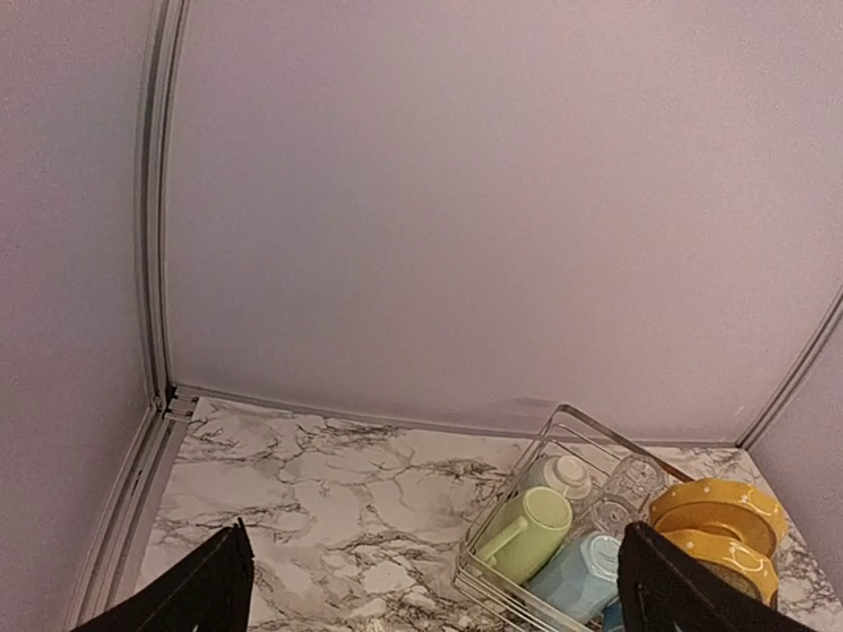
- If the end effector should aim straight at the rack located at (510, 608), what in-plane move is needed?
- 88 millimeters to the right; 375 millimeters down
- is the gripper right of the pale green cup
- no
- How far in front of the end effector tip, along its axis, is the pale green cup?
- 215 millimeters
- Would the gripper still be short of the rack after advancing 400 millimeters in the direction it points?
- no
